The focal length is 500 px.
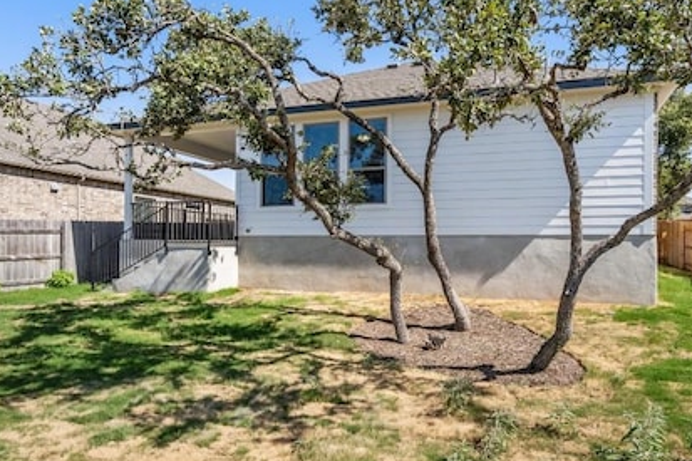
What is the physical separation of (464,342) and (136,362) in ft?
14.2

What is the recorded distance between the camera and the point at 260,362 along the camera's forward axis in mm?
6434

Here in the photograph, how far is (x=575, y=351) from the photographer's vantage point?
621cm

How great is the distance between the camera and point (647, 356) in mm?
5898

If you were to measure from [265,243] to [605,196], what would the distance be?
7.43m

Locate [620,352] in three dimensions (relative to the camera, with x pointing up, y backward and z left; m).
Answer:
(-1.58, -6.07, -3.54)

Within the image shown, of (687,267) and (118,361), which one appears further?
(687,267)

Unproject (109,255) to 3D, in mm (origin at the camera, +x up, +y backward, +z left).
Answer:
(-763, -15314, 6792)

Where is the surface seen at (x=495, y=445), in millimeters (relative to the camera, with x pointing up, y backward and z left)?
(-1699, -3802, -1184)

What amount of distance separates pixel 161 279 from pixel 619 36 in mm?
10930

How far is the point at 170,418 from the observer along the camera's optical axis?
15.8ft

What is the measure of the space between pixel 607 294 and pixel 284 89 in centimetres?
978

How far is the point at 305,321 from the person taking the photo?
854cm

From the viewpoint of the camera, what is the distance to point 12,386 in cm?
593

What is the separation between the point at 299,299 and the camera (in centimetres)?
1047

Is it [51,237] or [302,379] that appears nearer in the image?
[302,379]

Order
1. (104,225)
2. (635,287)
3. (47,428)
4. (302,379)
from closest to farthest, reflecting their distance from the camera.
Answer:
(47,428) → (302,379) → (635,287) → (104,225)

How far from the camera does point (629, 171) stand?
9.06 metres

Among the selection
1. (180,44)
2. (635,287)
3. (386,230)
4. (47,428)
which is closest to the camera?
(47,428)

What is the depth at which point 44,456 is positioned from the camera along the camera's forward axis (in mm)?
4150

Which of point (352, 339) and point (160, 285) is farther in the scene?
point (160, 285)

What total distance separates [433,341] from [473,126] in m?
3.27

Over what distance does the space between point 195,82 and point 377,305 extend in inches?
202
